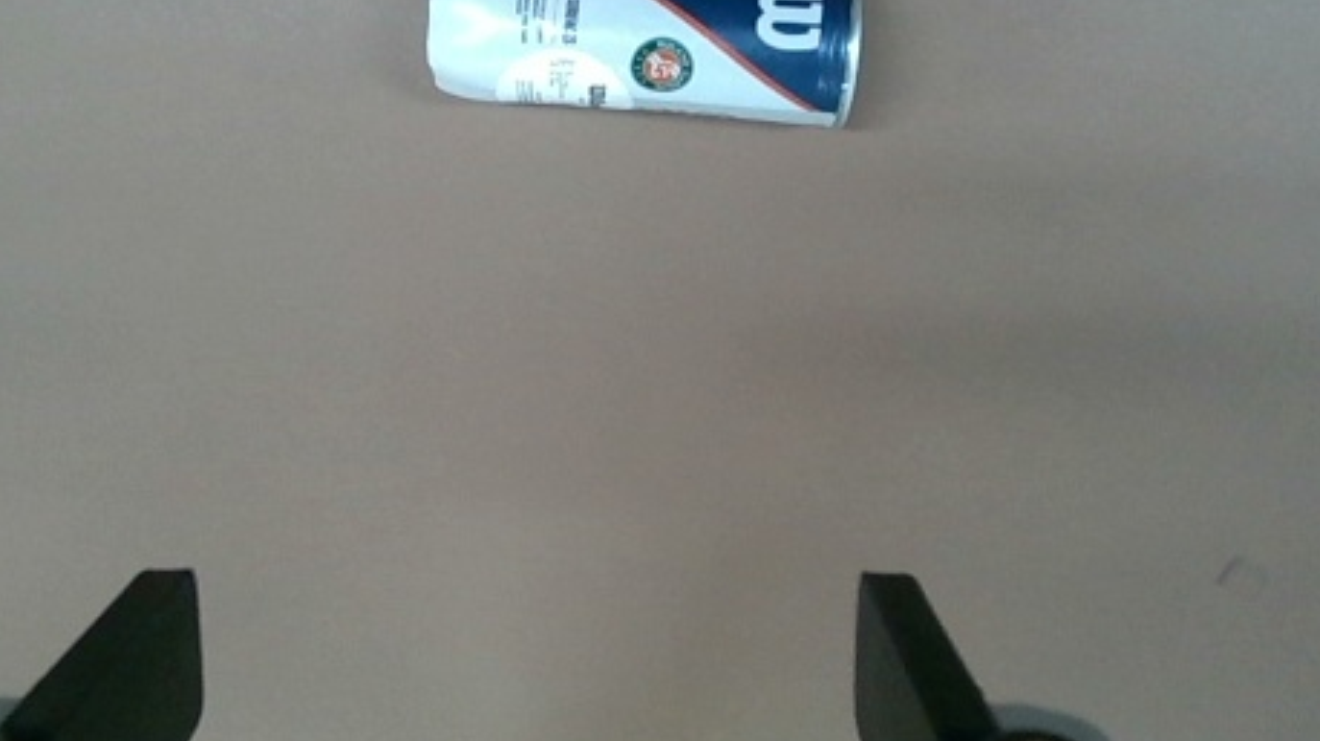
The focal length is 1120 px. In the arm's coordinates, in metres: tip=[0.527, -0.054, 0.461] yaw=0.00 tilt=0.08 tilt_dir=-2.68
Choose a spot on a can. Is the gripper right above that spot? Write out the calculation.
Can: at (528, 30)
Spot straight below the gripper: (643, 221)
Gap right in the image ~ -0.052 m
Gap up in the image ~ 0.104 m
Image right, in the arm's axes = (cos(yaw), sin(yaw)) = (cos(0.00), sin(0.00)) = (1.000, 0.000)
Image up, in the arm's axes = (-sin(yaw), cos(yaw)) = (0.000, 1.000)
Move = gap right * image right + gap up * image up = -0.052 * (1.000, 0.000) + 0.104 * (0.000, 1.000) = (-0.052, 0.104) m
New position = tip + move = (0.527, -0.054) + (-0.052, 0.104) = (0.475, 0.050) m
Distance to move = sqrt((-0.052)**2 + 0.104**2) = 0.116 m
Lined up (within 0.02 m)? 0.116 >= 0.02, so no
